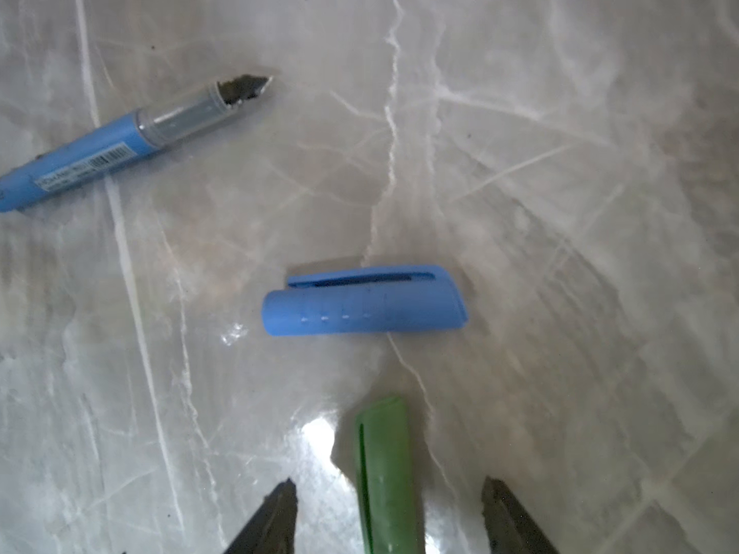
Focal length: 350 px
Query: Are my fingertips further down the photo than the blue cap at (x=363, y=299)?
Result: Yep.
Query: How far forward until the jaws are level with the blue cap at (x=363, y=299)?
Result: Approximately 0.024 m.
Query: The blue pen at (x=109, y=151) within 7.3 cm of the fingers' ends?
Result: Nope.
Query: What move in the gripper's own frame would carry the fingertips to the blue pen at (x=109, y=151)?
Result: Left by 0.088 m / up by 0.079 m / forward by 0.060 m.
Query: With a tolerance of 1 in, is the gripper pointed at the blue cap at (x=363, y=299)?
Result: Nope.
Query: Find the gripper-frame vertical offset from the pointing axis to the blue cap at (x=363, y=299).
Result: Up by 0.046 m.
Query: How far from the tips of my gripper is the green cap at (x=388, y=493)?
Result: Approximately 0.003 m.
